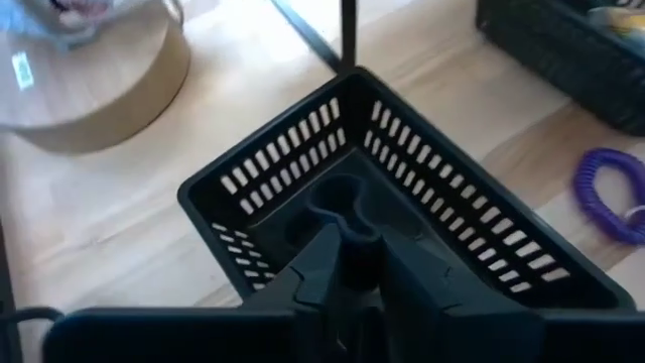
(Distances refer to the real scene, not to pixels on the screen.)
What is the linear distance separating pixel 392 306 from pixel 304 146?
0.12m

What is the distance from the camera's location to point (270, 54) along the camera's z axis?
0.25 m

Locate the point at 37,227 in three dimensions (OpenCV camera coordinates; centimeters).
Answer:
(-18.2, 2.7, 20.5)

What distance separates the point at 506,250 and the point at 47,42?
30.7 cm

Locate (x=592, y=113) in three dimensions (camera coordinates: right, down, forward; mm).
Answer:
(173, -46, 208)

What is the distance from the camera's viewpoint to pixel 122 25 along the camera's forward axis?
0.22m

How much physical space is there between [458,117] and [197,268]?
0.19 meters

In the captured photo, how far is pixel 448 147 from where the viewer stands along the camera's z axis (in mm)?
147

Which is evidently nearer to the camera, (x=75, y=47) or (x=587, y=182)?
(x=587, y=182)

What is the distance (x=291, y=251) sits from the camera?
0.18 metres

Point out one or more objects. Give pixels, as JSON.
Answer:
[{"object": "small black clip", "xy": [338, 206]}]

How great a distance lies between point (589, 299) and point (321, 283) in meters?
0.12

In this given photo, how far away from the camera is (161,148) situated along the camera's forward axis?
22.2 centimetres

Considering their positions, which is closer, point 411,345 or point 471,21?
point 411,345

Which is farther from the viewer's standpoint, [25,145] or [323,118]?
[25,145]

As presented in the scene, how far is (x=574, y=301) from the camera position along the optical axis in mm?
131

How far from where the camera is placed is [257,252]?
0.578 ft

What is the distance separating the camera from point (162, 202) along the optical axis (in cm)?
20.6
